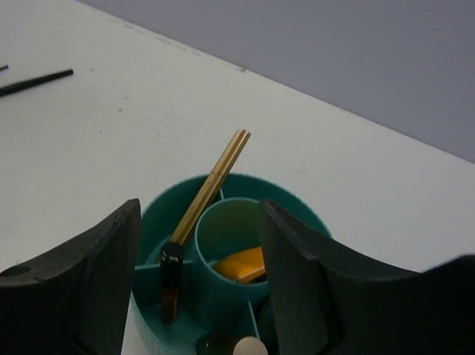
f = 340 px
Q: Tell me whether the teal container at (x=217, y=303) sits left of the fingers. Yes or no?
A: no
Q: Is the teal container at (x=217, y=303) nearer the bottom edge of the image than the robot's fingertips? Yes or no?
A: yes
